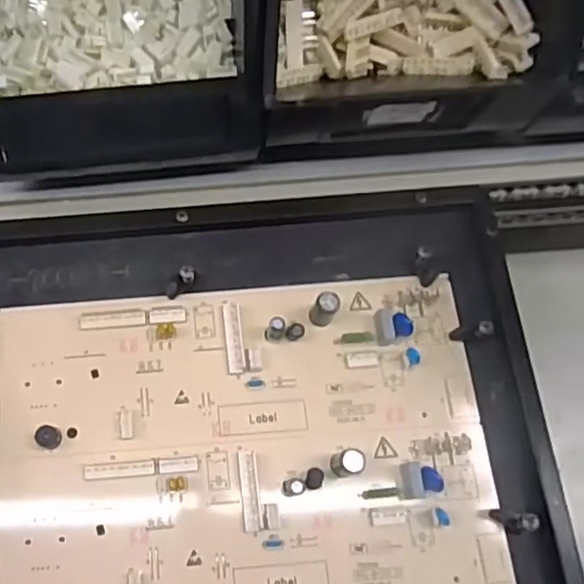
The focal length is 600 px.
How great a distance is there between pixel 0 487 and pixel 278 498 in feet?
0.471

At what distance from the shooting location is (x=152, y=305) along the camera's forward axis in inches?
12.78

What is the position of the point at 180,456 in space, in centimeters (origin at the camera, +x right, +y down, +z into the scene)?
(-5.9, 8.6, 29.9)

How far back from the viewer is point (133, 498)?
287mm

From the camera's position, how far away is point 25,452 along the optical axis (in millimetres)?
286

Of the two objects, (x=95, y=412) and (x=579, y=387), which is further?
(x=579, y=387)

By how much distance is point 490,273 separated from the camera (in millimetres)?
360

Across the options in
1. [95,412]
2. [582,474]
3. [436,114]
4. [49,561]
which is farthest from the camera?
[582,474]

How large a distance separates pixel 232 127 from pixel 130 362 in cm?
13.6

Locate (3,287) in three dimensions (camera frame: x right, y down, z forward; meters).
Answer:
(-0.164, -0.002, 0.317)

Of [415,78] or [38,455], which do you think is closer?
[38,455]

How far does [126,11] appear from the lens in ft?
1.103

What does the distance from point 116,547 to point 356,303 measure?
185 millimetres

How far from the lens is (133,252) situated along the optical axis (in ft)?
1.113

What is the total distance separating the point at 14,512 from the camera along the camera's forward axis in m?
0.273

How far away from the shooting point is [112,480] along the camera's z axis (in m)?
0.288

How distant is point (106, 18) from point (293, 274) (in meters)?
0.172

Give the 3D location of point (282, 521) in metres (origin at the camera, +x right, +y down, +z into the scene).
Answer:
(-0.006, 0.117, 0.295)

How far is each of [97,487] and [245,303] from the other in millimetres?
129

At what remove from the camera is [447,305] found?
0.354 m

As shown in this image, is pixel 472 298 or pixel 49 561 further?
pixel 472 298

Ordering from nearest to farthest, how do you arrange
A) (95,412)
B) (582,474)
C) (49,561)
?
1. (49,561)
2. (95,412)
3. (582,474)
